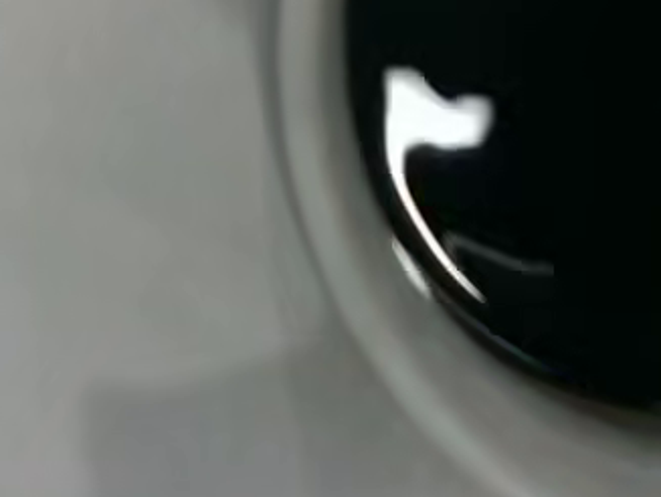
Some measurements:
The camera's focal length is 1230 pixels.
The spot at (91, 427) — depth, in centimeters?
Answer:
20.9 centimetres.
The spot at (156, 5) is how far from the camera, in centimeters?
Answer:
19.2 centimetres.
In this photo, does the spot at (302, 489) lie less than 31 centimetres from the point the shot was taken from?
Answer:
Yep.
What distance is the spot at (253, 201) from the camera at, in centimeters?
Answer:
19.8 centimetres.
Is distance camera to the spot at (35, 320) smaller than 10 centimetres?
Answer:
Nope.
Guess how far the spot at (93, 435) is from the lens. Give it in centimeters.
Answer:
20.9 centimetres.
